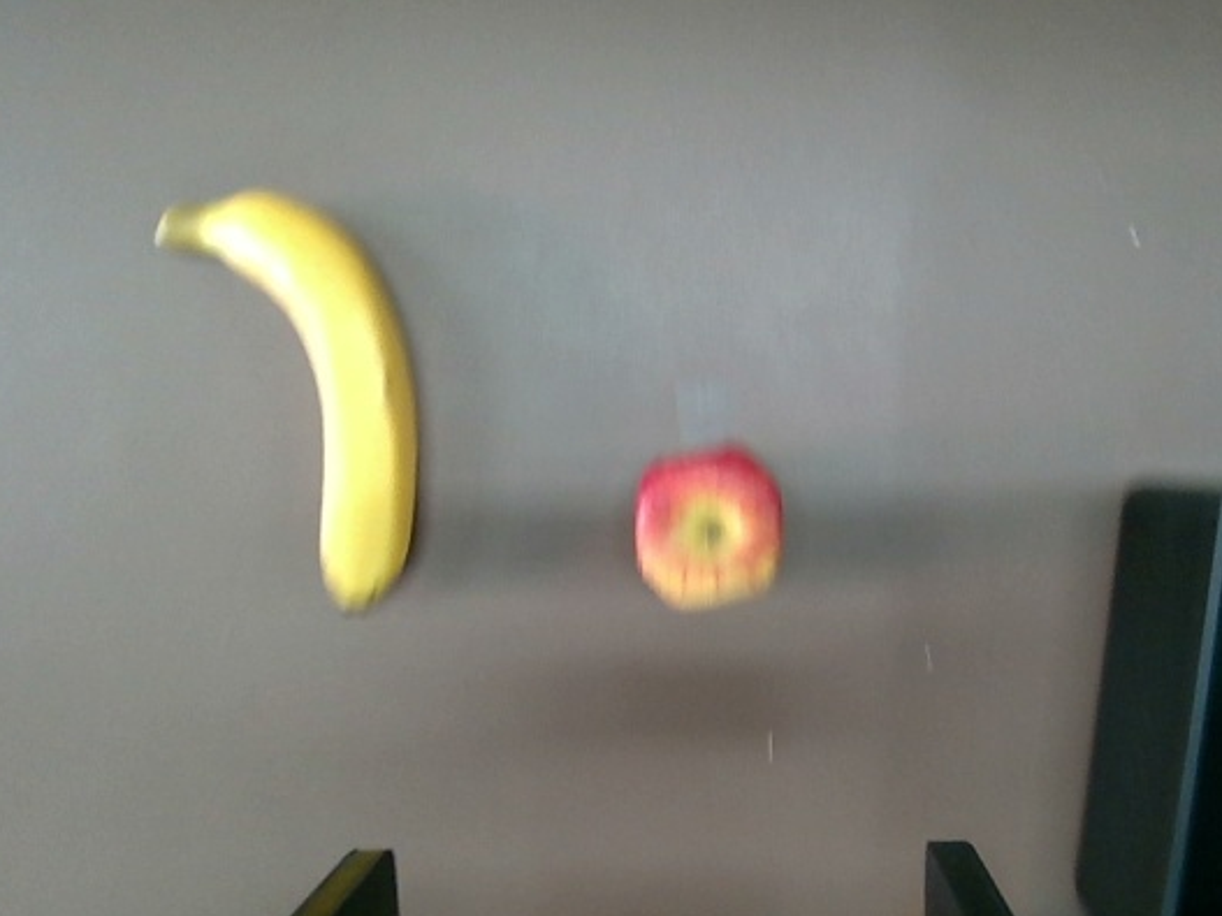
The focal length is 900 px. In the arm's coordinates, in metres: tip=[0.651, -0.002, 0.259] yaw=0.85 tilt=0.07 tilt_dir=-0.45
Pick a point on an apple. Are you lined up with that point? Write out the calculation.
Apple: at (708, 506)
Spot straight below the gripper: (690, 602)
Gap right in the picture ≈ 0.008 m
Gap up in the picture ≈ 0.039 m
Picture right, in the arm's axes = (cos(yaw), sin(yaw)) = (cos(0.85), sin(0.85)) = (0.660, 0.751)
Picture up, in the arm's axes = (-sin(yaw), cos(yaw)) = (-0.751, 0.660)
Move = gap right × picture right + gap up × picture up = 0.008 × (0.660, 0.751) + 0.039 × (-0.751, 0.660) = (-0.024, 0.032) m
Target = tip + move = (0.651, -0.002) + (-0.024, 0.032) = (0.627, 0.030) m
Length of the move = √((-0.024)² + 0.032²) = 0.040 m
Lined up (within 0.02 m)? 0.040 ≥ 0.02, so no
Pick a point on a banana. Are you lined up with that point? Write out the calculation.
Banana: at (281, 244)
Spot straight below the gripper: (690, 602)
Gap right in the picture ≈ -0.168 m
Gap up in the picture ≈ 0.149 m
Picture right, in the arm's axes = (cos(yaw), sin(yaw)) = (cos(0.85), sin(0.85)) = (0.660, 0.751)
Picture up, in the arm's axes = (-sin(yaw), cos(yaw)) = (-0.751, 0.660)
Move = gap right × picture right + gap up × picture up = -0.168 × (0.660, 0.751) + 0.149 × (-0.751, 0.660) = (-0.223, -0.028) m
Target = tip + move = (0.651, -0.002) + (-0.223, -0.028) = (0.428, -0.030) m
Length of the move = √((-0.223)² + (-0.028)²) = 0.225 m
Lined up (within 0.02 m)? 0.225 ≥ 0.02, so no
